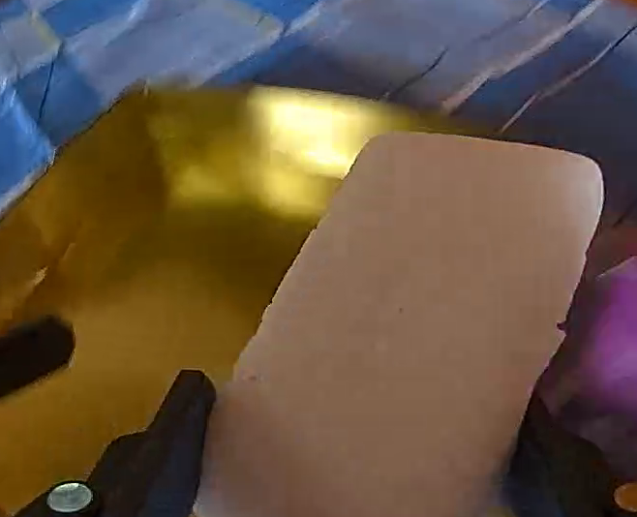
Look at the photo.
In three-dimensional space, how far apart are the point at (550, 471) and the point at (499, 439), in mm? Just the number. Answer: 13
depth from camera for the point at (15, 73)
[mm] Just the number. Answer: 514
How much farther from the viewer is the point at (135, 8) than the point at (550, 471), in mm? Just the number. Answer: 465
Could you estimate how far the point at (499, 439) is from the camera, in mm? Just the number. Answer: 96
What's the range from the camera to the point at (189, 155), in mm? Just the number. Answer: 385
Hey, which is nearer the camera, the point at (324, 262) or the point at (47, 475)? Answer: point at (324, 262)
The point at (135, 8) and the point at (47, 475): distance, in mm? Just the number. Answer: 464
